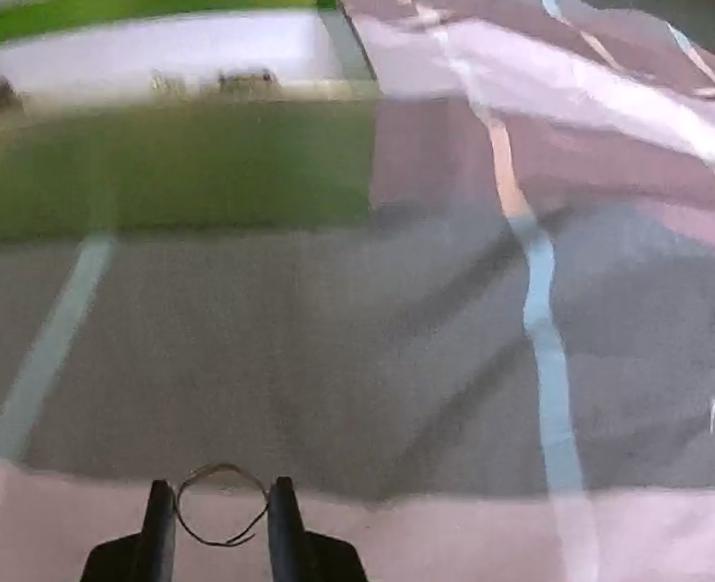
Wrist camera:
Camera distance of point (x=356, y=106), in inches? Just the number. Answer: 8.3
What distance is point (x=501, y=288) from the camera at, in inches? Just the number. Answer: 9.3
How far do you reckon point (x=673, y=144) is from point (x=254, y=581), in inches? Just the number. Answer: 16.4
